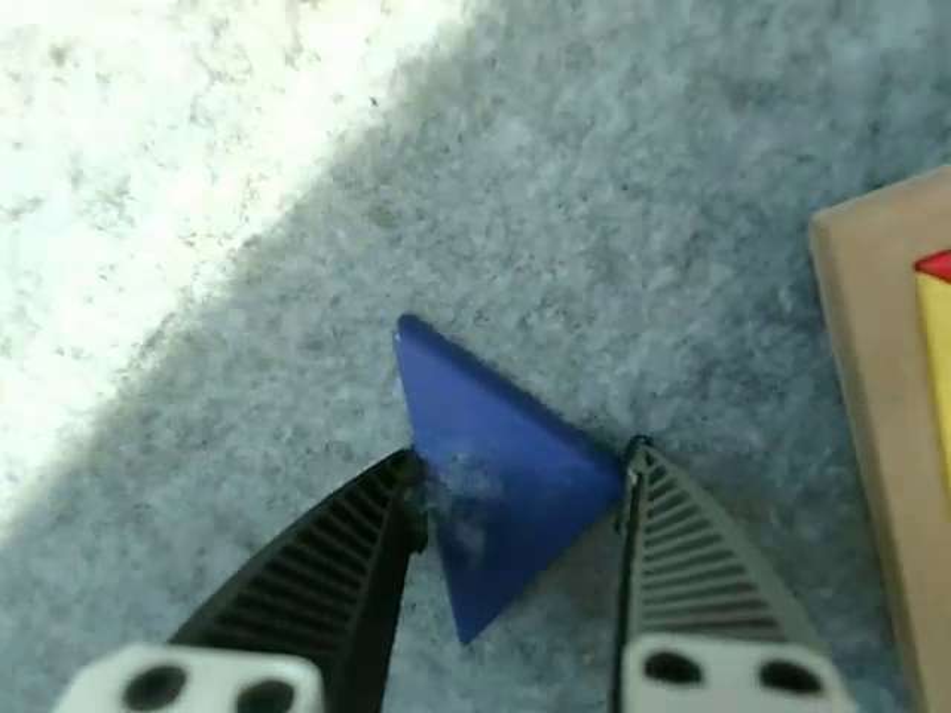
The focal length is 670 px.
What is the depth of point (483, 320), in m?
0.109
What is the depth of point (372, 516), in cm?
10.7
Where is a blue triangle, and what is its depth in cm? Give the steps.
Location: (498, 483)
Endpoints: (425, 481), (598, 440)
Size in the image = √((598 − 425)² + (481 − 440)²) = 178 px
Real size ≈ 3.1 cm
Depth = focal length × real size / size in the image = 670 × 3.1 / 178 = 11.7 cm
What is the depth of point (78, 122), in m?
0.096
